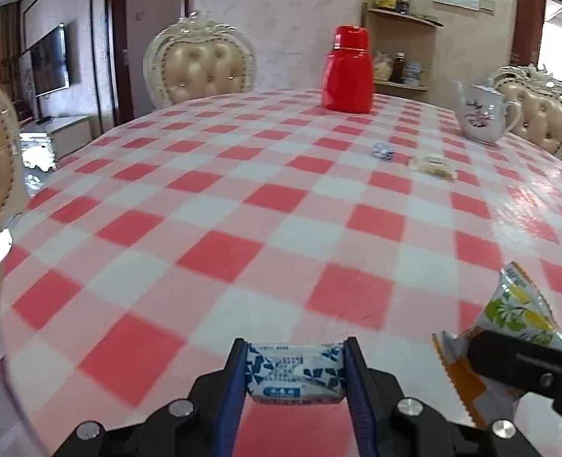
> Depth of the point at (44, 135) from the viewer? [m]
2.286 metres
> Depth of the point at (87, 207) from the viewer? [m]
0.341 metres
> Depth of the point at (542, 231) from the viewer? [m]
0.325 metres
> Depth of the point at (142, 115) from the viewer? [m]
2.580 metres
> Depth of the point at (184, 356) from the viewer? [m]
0.176 metres
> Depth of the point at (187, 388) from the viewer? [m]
0.158 metres
